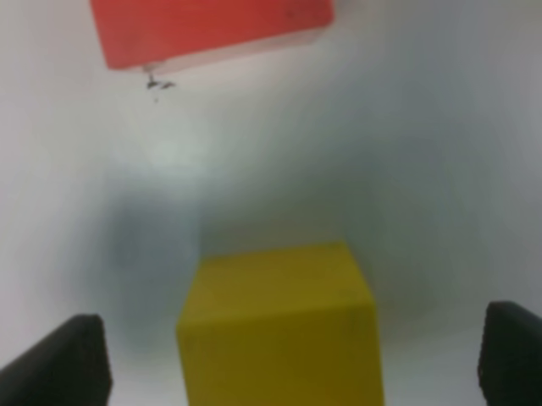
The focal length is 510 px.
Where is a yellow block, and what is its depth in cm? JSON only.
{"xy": [275, 325], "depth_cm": 10.3}
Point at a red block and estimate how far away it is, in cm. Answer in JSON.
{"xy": [212, 29], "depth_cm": 8.9}
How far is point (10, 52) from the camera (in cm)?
12.7
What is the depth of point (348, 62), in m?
0.130
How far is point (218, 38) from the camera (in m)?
0.090
